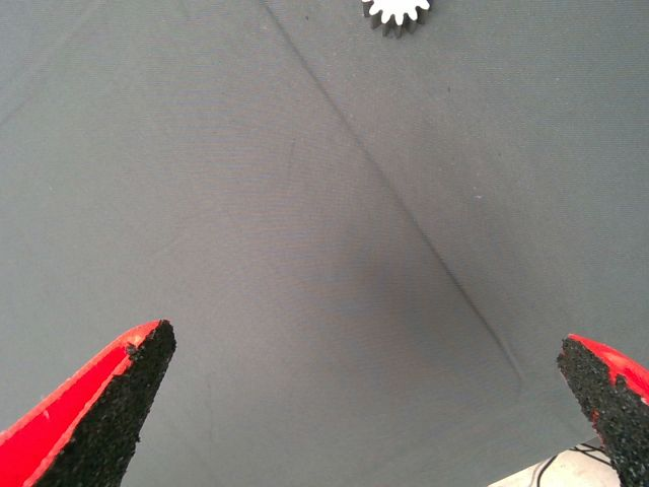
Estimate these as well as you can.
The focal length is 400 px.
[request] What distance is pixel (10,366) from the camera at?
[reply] 32.6 cm
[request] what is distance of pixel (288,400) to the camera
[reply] 29.9 cm
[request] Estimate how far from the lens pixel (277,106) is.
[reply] 25.6 cm
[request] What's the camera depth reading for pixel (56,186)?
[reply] 28.7 cm
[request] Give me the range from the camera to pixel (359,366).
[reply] 28.5 cm
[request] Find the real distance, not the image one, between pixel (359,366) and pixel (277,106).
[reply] 18.9 cm
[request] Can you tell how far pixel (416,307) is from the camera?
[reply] 27.1 cm
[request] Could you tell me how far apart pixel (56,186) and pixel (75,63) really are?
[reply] 8.8 cm
